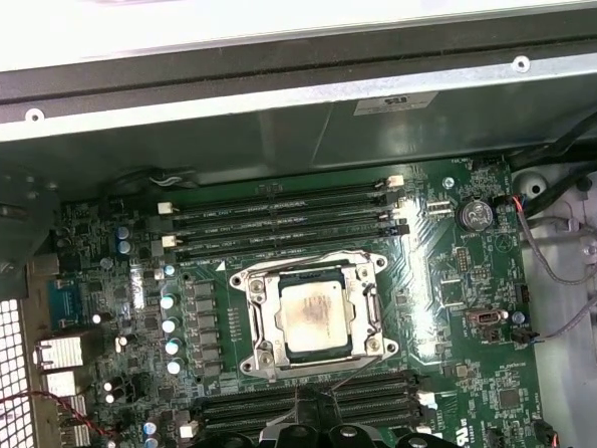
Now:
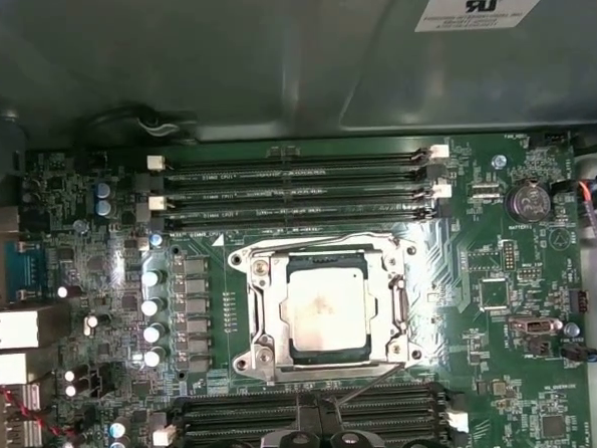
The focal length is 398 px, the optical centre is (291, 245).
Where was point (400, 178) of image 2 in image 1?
[367, 203]
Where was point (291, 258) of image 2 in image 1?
[281, 276]
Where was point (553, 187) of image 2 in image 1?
[495, 200]
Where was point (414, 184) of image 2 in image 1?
[378, 207]
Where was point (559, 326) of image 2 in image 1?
[505, 316]
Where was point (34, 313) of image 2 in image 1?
[77, 338]
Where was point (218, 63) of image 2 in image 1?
[211, 141]
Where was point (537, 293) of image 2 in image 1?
[488, 290]
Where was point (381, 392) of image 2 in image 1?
[364, 381]
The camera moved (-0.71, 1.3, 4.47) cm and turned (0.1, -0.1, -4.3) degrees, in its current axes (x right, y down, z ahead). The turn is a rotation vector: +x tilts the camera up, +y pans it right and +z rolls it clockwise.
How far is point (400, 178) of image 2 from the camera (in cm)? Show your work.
In image 1: (367, 203)
Lens distortion: small
With the camera's turn undone = (367, 203) rotated by (-0.1, 0.1, 4.3) degrees = (371, 210)
Shift in y = 210 - 178 = 32 px
Pixels from centre = 210 - 245 = -35 px
Depth = (focal length × move down - pixels from centre × move ahead) / shift = (398 × 1.3 - (-35) × 4.47) / 32 = (517.4 - (-156.45)) / 32 = 673.85 / 32 = 21.1 cm
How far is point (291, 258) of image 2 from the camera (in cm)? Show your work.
In image 1: (281, 276)
Lens distortion: small
With the camera's turn undone = (281, 276) rotated by (-0.1, 0.1, 4.3) degrees = (279, 276)
Shift in y = 276 - 258 = 18 px
Pixels from centre = 276 - 245 = 31 px
Depth = (focal length × move down - pixels from centre × move ahead) / shift = (398 × 1.3 - 31 × 4.47) / 18 = (517.4 - 138.57) / 18 = 378.83 / 18 = 21.0 cm
